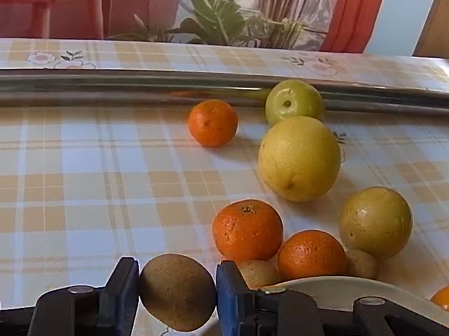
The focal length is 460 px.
Q1. How far is the lemon at (300, 157) from the green fruit at (290, 99)? A rough figure will do. Don't use digits.
A1. Eighty millimetres.

Q2. whats closer to the camera the green fruit at (290, 99) or the lemon at (300, 157)
A2. The lemon.

Q3. Order the small brown kiwi at (177, 289) and the small brown round fruit at (259, 272) by distance to the camera: which is closest?
A3. The small brown kiwi.

Q4. Find the true width of the lemon at (300, 157). A rough figure will do. Don't use digits.
A4. Fifty-four millimetres.

